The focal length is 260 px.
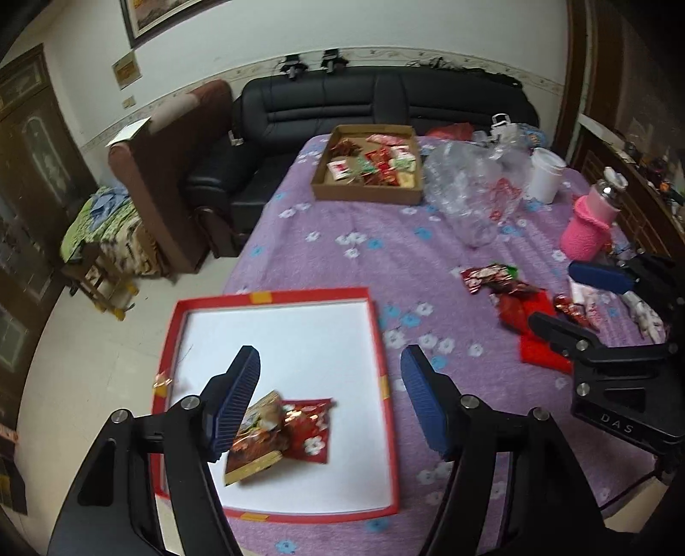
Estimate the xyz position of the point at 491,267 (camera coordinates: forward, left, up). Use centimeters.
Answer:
(32.3, -22.8, 1.8)

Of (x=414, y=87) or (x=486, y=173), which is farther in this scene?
(x=414, y=87)

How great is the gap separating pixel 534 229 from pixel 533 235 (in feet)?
0.039

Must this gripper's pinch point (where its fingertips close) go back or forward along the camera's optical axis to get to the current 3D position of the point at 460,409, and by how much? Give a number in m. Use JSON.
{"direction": "back", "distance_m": 0.059}

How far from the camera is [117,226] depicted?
1226mm

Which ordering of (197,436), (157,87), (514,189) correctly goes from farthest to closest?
(157,87), (514,189), (197,436)

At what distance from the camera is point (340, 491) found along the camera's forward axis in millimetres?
199

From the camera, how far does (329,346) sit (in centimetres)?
30.0

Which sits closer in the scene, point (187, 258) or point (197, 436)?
point (197, 436)

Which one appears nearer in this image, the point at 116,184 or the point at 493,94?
the point at 493,94

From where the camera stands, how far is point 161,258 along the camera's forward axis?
1321 millimetres

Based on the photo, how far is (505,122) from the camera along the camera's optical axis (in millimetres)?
1031

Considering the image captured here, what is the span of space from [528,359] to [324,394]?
0.254 metres

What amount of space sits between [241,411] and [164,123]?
4.497 ft

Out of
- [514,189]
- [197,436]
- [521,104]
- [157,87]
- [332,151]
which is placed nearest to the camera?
[197,436]

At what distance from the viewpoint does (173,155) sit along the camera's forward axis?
3.419 ft

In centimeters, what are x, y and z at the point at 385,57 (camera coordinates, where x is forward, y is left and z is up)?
(113.2, -33.6, 134.0)

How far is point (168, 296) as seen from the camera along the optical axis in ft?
4.597

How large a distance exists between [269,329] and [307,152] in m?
0.486

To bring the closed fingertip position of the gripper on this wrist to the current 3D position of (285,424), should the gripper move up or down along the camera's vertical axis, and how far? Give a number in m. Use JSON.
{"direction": "down", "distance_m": 0.105}

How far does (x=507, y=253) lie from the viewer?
35.6 centimetres

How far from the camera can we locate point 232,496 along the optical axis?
0.192 m

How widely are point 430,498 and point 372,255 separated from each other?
0.330 metres

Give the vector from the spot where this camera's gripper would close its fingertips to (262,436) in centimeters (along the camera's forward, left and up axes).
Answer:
(7.0, 6.0, -10.3)

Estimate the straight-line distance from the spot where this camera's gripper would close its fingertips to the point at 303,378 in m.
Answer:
0.167

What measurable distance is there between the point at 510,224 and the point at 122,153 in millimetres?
1350

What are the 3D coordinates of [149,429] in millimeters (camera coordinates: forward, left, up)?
(63, 61, -50)
